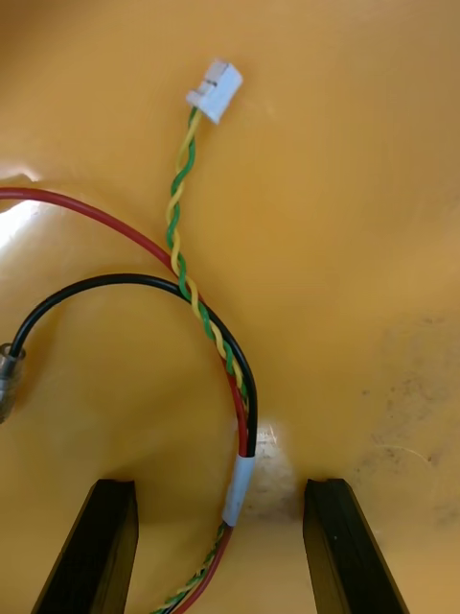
> Please tell me the depth of the spot at pixel <333, 455> as seen from the camera.
3.7 inches
> the depth at the spot at pixel <21, 117>?
2.5 inches
> Compute the depth of the spot at pixel <40, 418> in camera coordinates.
3.5 inches
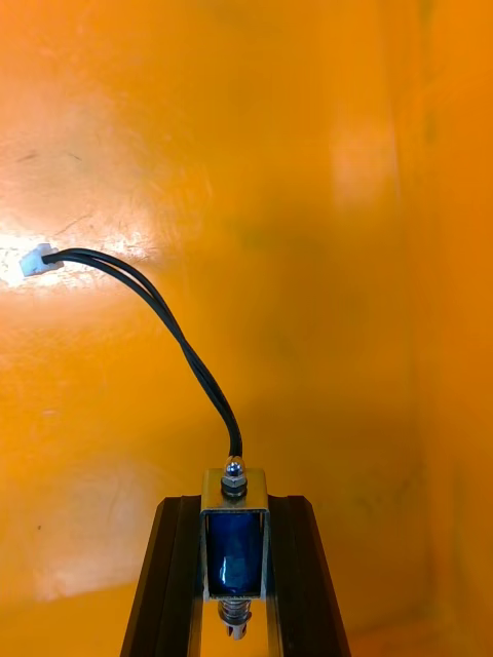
> Please tell me the depth of the spot at pixel <345, 577> as seen from the camera.
6.4 inches
> the depth at the spot at pixel <241, 271>?
5.3 inches
> Compute the depth of the spot at pixel <27, 69> in camera coordinates.
4.6 inches
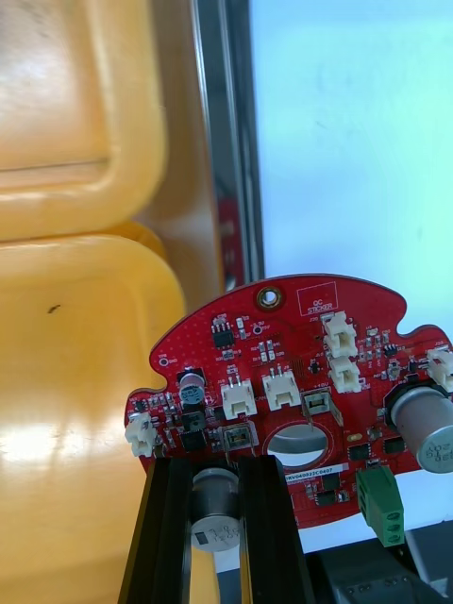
> Please tell me the depth of the metal tray @ <224, 142> as seen from the camera.
6.8 inches
> the depth at the round red circuit board @ <283, 373>?
4.0 inches
> Compute the depth of the spot at pixel <16, 76> in camera coordinates.
6.1 inches
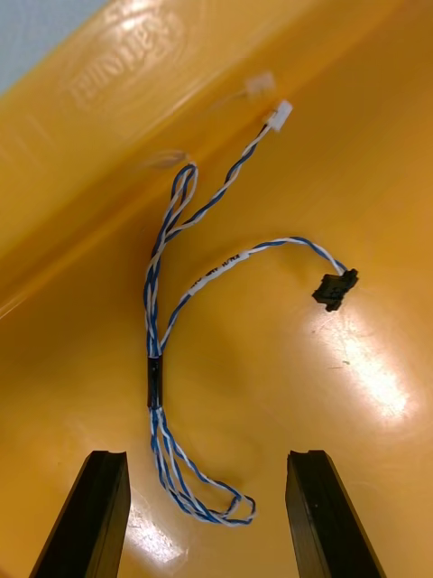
> Please tell me the depth of the spot at pixel <276, 130> as seen from the camera.
4.1 inches
> the depth at the spot at pixel <234, 283>?
4.8 inches
> Compute the depth of the spot at pixel <129, 226> in camera coordinates.
4.5 inches
